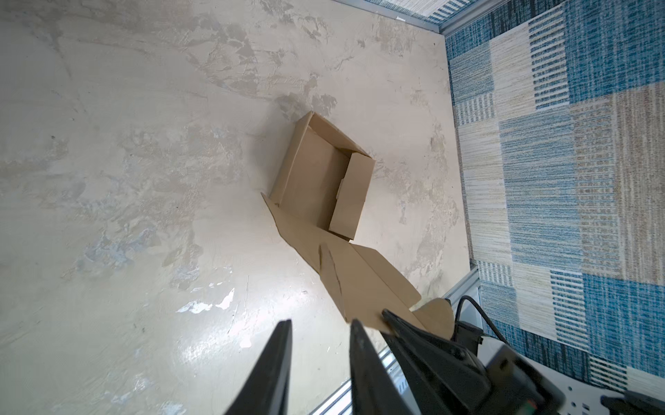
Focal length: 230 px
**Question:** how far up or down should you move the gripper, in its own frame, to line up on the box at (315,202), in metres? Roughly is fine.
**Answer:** 0.11 down

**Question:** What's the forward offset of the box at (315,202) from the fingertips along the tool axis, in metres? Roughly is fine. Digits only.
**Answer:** 0.32

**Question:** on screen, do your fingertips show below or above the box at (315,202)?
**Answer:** below

